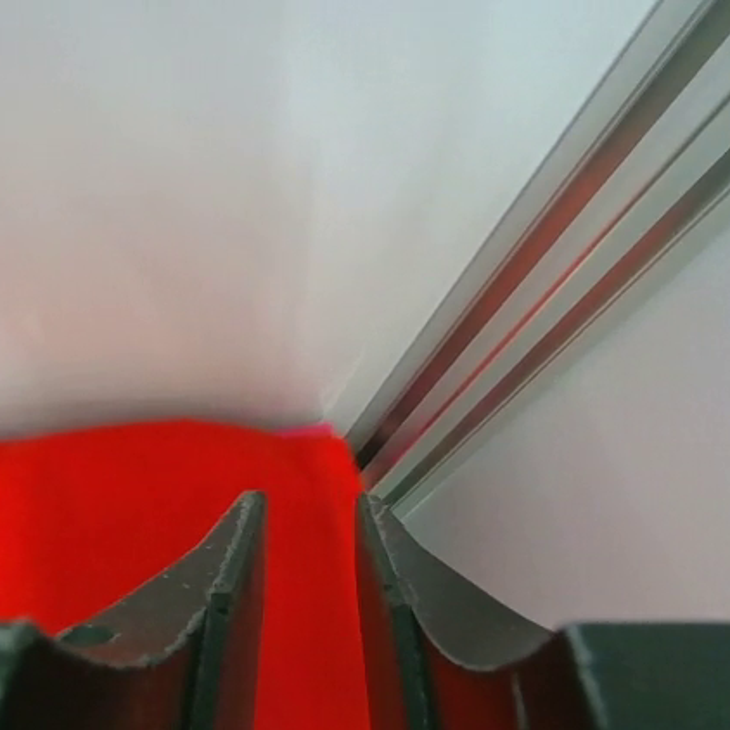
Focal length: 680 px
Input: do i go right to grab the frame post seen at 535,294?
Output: Yes
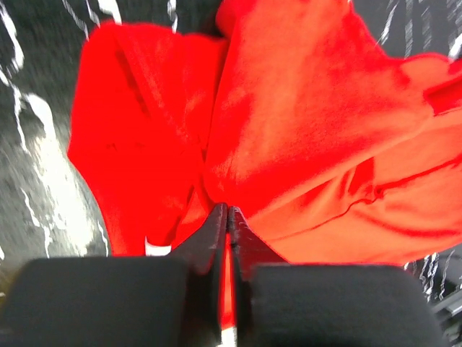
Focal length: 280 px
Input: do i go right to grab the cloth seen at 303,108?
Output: Yes
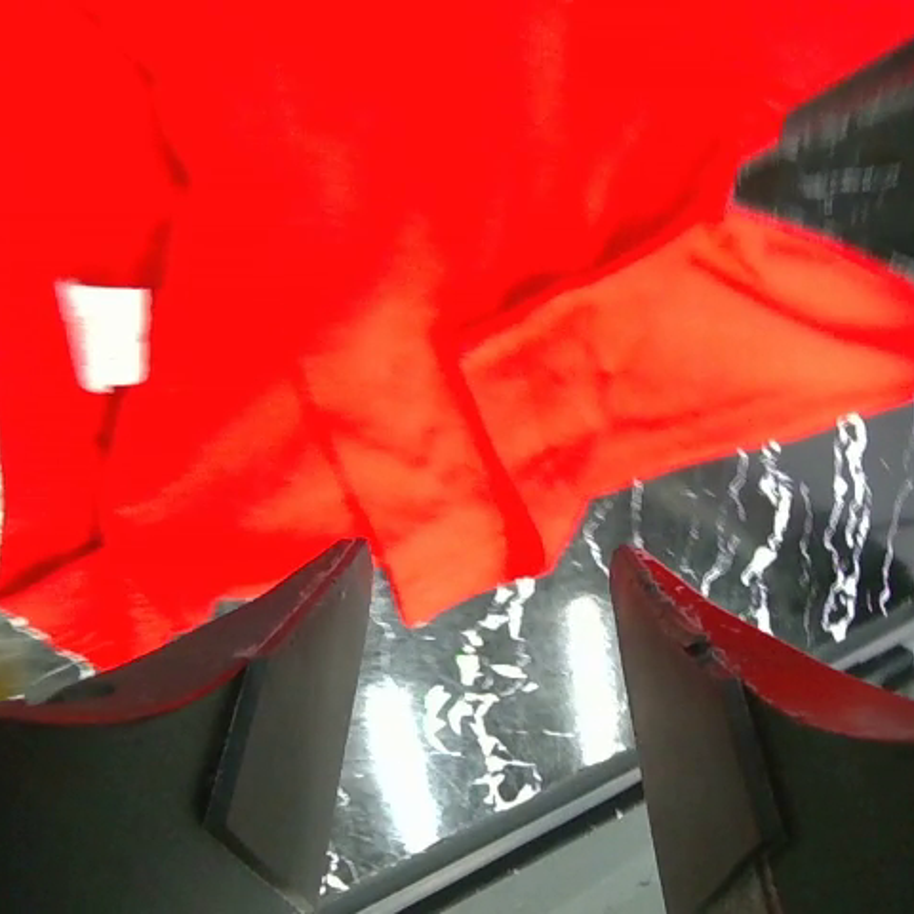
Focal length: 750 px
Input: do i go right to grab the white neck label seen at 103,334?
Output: No
